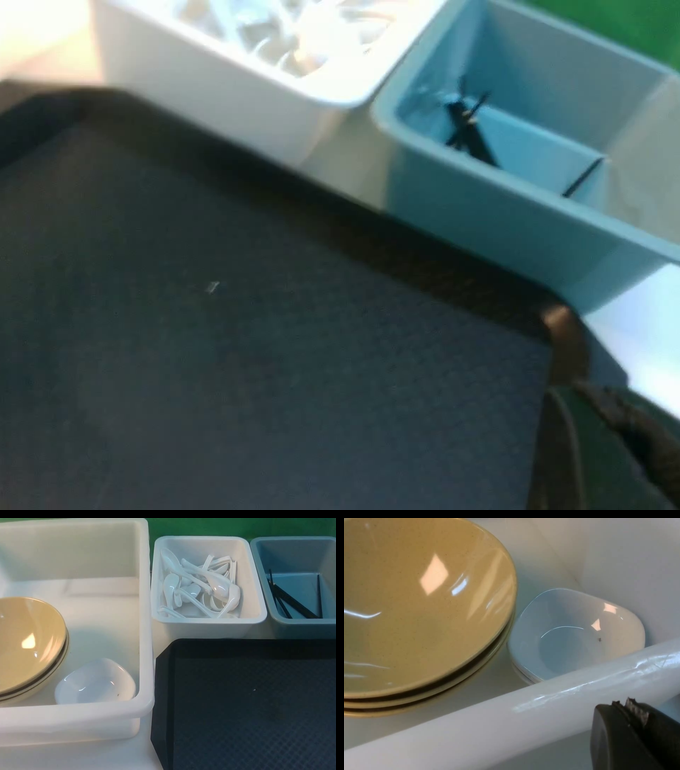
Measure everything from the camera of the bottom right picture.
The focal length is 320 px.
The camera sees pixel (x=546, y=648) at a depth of 32.3 cm.
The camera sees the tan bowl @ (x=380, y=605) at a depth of 33.1 cm.
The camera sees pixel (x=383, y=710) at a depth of 21.3 cm.
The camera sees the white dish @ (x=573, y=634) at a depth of 33.5 cm.
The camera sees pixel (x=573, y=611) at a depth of 33.9 cm.
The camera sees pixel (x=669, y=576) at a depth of 27.1 cm.
